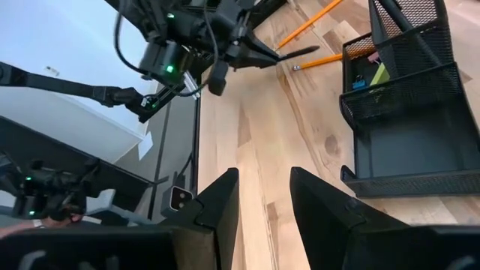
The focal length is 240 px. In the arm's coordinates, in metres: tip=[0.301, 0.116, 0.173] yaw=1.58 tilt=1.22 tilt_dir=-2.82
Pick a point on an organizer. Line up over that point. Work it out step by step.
Organizer: at (406, 112)
Spot straight below the gripper: (391, 264)
Error right in the picture ≈ 0.072 m
Error up in the picture ≈ 0.139 m
Picture right, in the arm's axes = (cos(yaw), sin(yaw)) = (cos(1.58), sin(1.58)) = (-0.009, 1.000)
Picture up, in the arm's axes = (-sin(yaw), cos(yaw)) = (-1.000, -0.009)
Move = error right × picture right + error up × picture up = 0.072 × (-0.009, 1.000) + 0.139 × (-1.000, -0.009) = (-0.140, 0.071) m
New position = tip + move = (0.301, 0.116) + (-0.140, 0.071) = (0.161, 0.187) m
Distance to move = √((-0.140)² + 0.071²) = 0.157 m
Lined up to begin with (within 0.02 m)? 0.157 ≥ 0.02, so no
